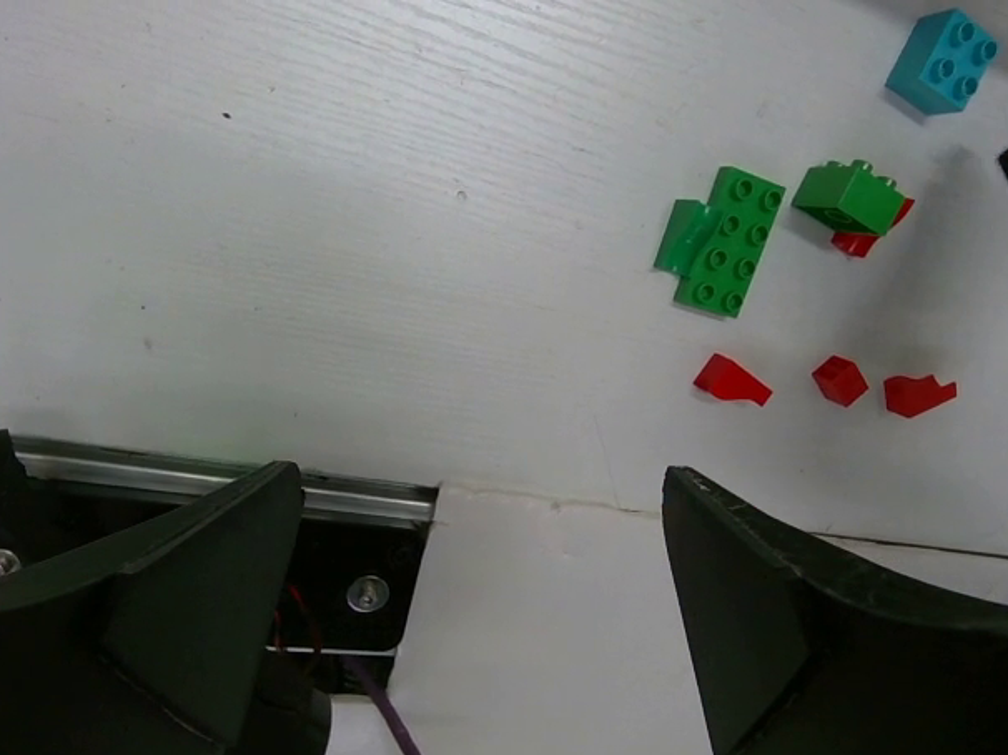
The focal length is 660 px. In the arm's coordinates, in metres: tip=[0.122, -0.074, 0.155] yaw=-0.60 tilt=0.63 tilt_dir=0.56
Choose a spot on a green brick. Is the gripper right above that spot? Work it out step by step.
Green brick: at (852, 200)
Spot straight below the gripper: (395, 342)
Error right in the image ≈ 0.198 m
Error up in the image ≈ 0.060 m
Image right, in the arm's axes = (cos(yaw), sin(yaw)) = (cos(-0.60), sin(-0.60)) = (0.825, -0.565)
Image up, in the arm's axes = (-sin(yaw), cos(yaw)) = (0.565, 0.825)
Move = error right * image right + error up * image up = 0.198 * (0.825, -0.565) + 0.060 * (0.565, 0.825) = (0.197, -0.062) m
Goal = tip + move = (0.122, -0.074) + (0.197, -0.062) = (0.319, -0.136) m
Length of the move = sqrt(0.197^2 + (-0.062)^2) = 0.207 m
Lined up (within 0.02 m)? 0.207 >= 0.02, so no
